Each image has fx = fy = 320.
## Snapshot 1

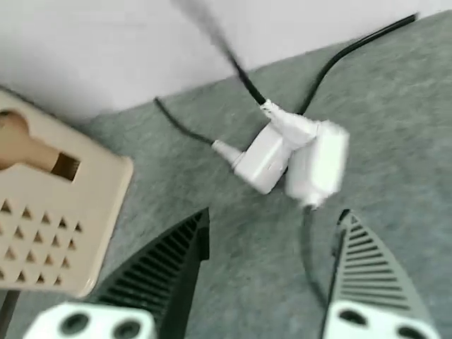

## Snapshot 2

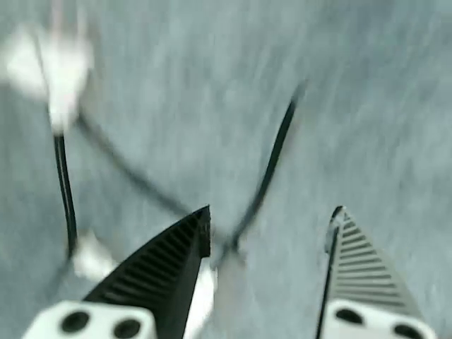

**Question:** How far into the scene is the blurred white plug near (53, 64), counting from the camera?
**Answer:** 16.4 centimeters

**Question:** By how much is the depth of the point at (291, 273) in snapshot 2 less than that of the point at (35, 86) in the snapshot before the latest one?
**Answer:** 12.4 centimeters

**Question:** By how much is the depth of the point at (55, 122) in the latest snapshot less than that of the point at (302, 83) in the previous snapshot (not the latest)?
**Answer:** 8.0 centimeters

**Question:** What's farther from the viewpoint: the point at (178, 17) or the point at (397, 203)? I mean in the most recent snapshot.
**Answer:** the point at (397, 203)

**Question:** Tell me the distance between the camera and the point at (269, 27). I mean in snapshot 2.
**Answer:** 15.5 centimeters

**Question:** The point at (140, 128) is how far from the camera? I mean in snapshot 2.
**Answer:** 17.9 centimeters

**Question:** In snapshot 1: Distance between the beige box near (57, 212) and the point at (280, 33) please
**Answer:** 22.7 centimeters

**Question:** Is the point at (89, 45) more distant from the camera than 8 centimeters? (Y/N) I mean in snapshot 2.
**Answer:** Y

